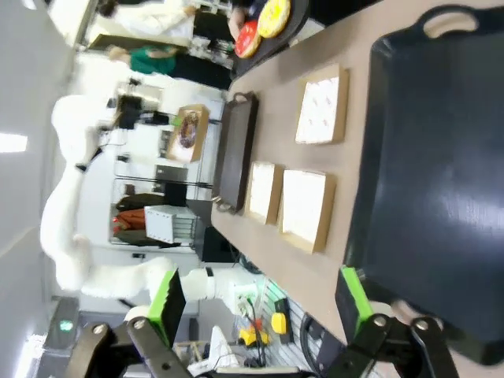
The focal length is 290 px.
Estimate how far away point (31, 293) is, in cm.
280.7
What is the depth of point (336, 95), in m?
0.472
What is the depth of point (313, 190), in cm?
51.2
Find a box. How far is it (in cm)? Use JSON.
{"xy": [305, 213], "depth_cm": 53.7}
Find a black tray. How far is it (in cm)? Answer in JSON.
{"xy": [240, 110], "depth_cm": 97.0}
